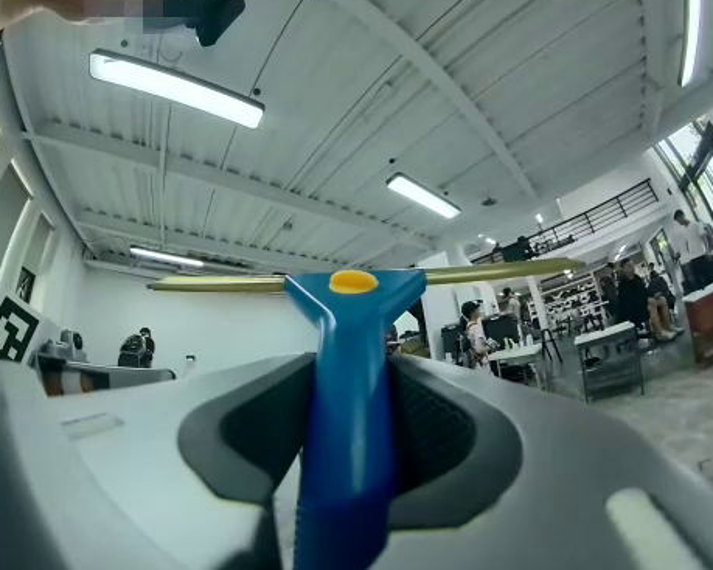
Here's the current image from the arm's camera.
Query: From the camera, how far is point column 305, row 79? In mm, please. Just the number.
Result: 1242
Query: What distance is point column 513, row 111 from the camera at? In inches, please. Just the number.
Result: 60.8
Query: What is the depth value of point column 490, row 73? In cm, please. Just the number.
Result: 120.4
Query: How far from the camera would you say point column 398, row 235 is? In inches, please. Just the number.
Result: 142.5
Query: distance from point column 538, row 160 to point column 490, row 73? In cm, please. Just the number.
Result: 160.0
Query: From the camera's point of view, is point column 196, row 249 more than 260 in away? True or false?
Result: false
